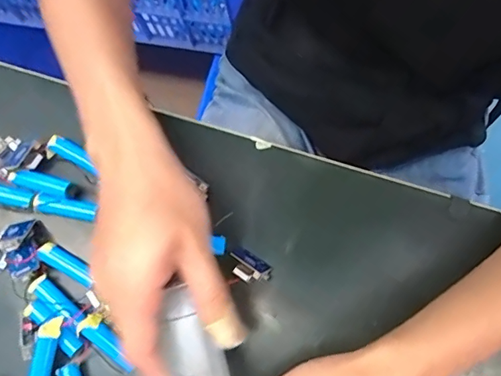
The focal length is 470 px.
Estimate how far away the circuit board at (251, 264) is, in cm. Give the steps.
Opposite edges: (229, 252), (269, 279)
Actual size ≈ 3.7 cm
Size in pixels = sqrt((269 - 229)^2 + (279 - 252)^2) = 48 px
Depth = focal length * actual size / size in pixels = 470 * 3.7 / 48 = 36.2 cm
